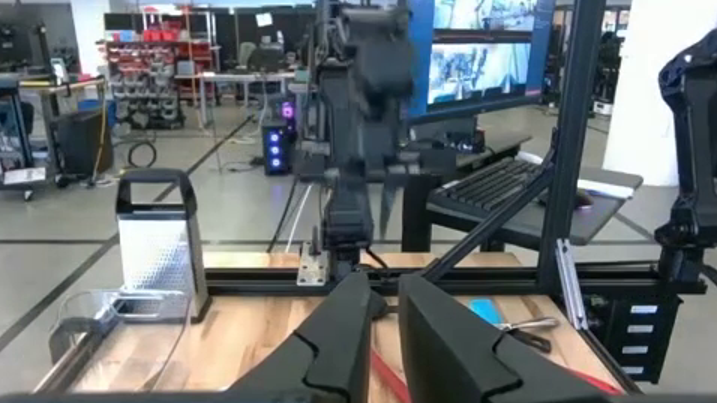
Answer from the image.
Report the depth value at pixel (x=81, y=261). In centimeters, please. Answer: 227.8 centimeters
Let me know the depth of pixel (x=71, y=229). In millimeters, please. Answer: 2544 millimeters
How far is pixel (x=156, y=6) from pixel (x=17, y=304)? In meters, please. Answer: 2.965 meters
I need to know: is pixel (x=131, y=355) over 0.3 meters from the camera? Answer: yes
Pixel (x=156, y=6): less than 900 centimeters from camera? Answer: yes
